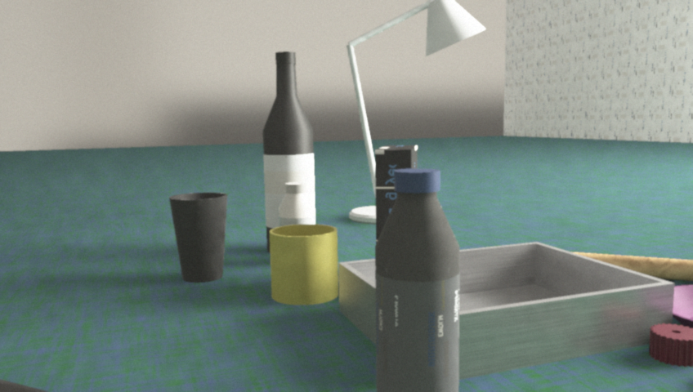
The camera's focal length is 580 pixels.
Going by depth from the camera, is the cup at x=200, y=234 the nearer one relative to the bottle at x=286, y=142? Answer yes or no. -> Yes.
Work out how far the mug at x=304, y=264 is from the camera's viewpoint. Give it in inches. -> 24.9
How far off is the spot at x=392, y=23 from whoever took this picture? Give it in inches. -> 43.9
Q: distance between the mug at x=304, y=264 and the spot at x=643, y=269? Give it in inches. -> 16.3
